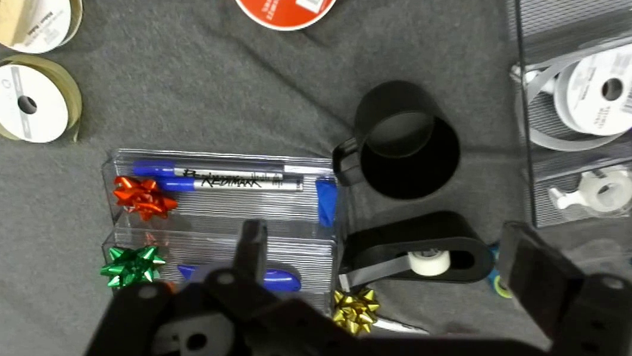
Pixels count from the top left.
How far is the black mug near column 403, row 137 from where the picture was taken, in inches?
Around 16 inches.
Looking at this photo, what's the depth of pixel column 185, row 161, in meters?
Roughly 0.47 meters from the viewpoint.
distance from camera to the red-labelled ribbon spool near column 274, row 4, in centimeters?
Roughly 38 centimeters from the viewpoint.
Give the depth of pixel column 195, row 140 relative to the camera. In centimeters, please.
I'd say 46 centimeters.
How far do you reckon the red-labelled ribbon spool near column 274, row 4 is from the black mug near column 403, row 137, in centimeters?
I'd say 17 centimeters.
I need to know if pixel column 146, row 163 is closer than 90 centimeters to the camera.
yep
